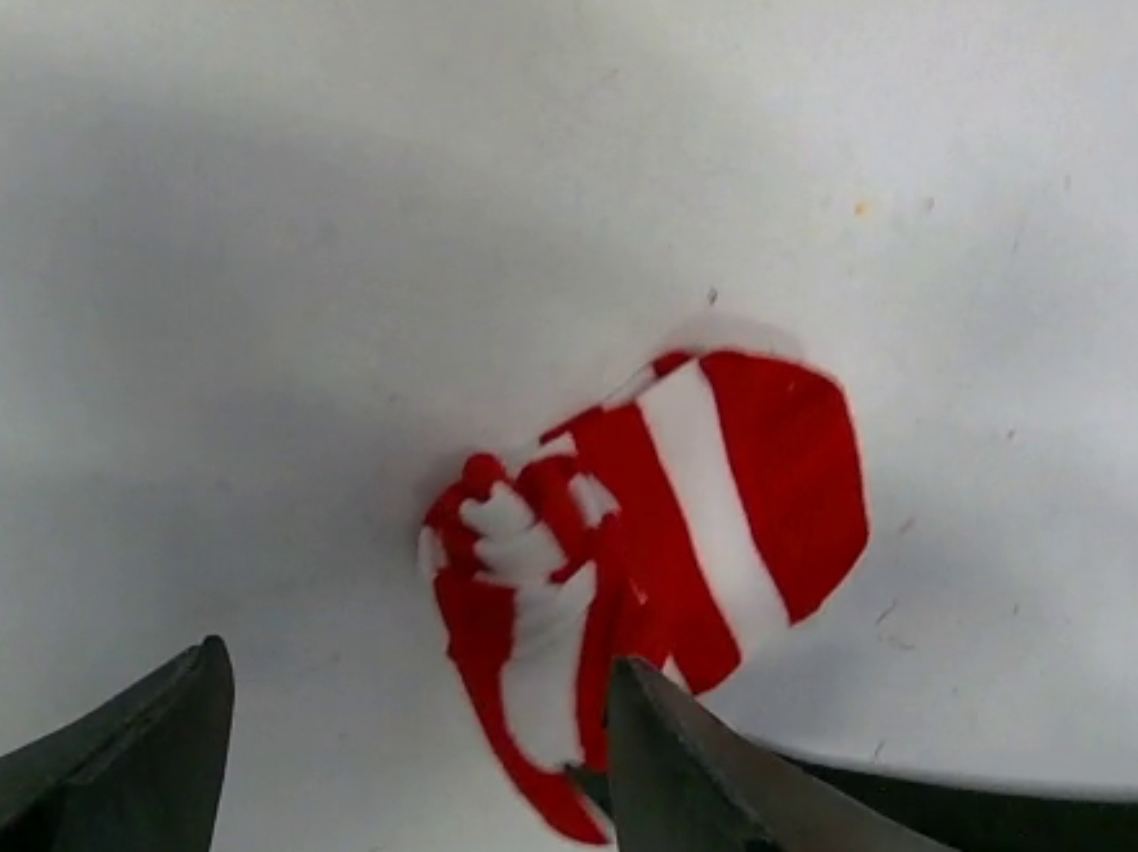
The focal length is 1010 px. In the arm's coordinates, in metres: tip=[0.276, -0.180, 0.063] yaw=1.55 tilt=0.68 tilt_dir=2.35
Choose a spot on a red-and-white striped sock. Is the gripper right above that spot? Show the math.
Red-and-white striped sock: at (672, 527)
Going straight down, the gripper lands at: (287, 544)
Offset right in the image ≈ 0.085 m
Offset up in the image ≈ -0.008 m
Image right, in the arm's axes = (cos(yaw), sin(yaw)) = (cos(1.55), sin(1.55)) = (0.021, 1.000)
Image up, in the arm's axes = (-sin(yaw), cos(yaw)) = (-1.000, 0.021)
Move = offset right × image right + offset up × image up = 0.085 × (0.021, 1.000) + (-0.008) × (-1.000, 0.021) = (0.010, 0.085) m
New position = tip + move = (0.276, -0.180) + (0.010, 0.085) = (0.286, -0.095) m
Distance to move = √(0.010² + 0.085²) = 0.086 m
Lined up (within 0.02 m)? 0.086 ≥ 0.02, so no
